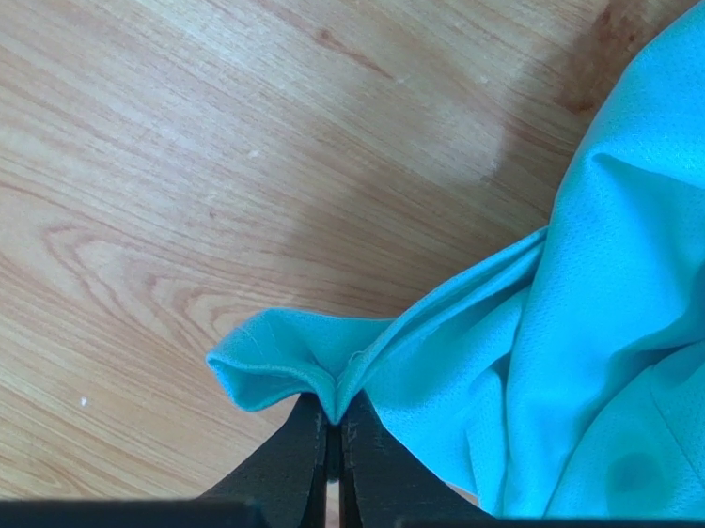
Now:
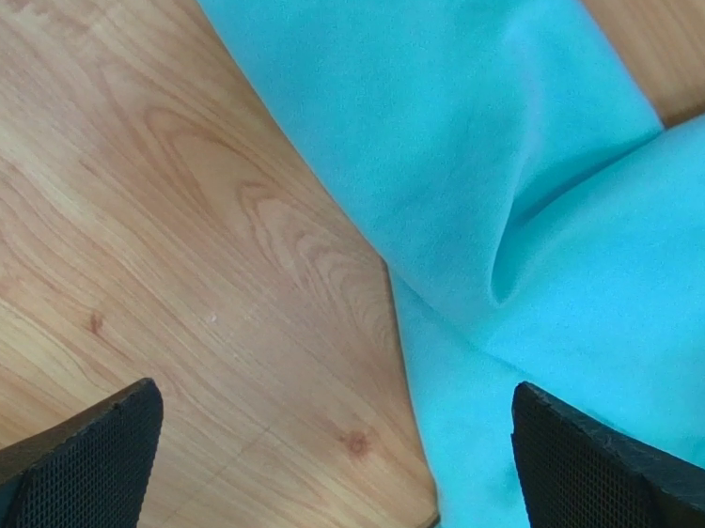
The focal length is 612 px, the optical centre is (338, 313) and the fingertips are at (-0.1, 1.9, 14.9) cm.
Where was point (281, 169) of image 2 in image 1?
[90, 199]
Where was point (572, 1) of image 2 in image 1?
out of view
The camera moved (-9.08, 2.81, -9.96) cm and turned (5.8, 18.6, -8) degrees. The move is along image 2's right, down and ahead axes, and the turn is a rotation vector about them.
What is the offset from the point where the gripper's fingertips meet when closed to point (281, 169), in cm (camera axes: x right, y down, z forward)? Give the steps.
In image 1: (90, 199)
Lens distortion: small
With the camera's turn undone = (90, 199) rotated by (-5.8, -18.6, 8) degrees = (-159, 190)
Disparity in x = -159 - 281 = -440 px
Pixels from centre = -159 - 338 = -497 px
Depth = (focal length * move right - pixels from centre * move ahead) / disparity = (612 * (-9.08) - (-497) * (-9.96)) / (-440) = (-5556.96 - 4950.12) / (-440) = -10507.08 / (-440) = 23.9 cm
Right of the camera = (x - centre x) * depth / focal length = (281 - 338) * 23.9 / 612 = -2.2 cm
Down from the camera = (y - centre y) * depth / focal length = (169 - 313) * 23.9 / 612 = -5.6 cm
Offset = (right, down, depth) - fingertips = (-2.2, -5.6, 23.9) - (-0.1, 1.9, 14.9) = (-2.1, -7.5, 9.0) cm
Between the fingers? no
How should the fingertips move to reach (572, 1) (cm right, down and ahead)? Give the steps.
In image 1: out of view, so can't triangulate
Estimated depth ≈ 23.4 cm
Right of the camera ≈ 9.1 cm
Down from the camera ≈ -12.1 cm
Offset = (right, down, depth) - fingertips = (9.1, -12.1, 23.4) - (-0.1, 1.9, 14.9) = (9.2, -14.0, 8.5) cm
Between the fingers? no
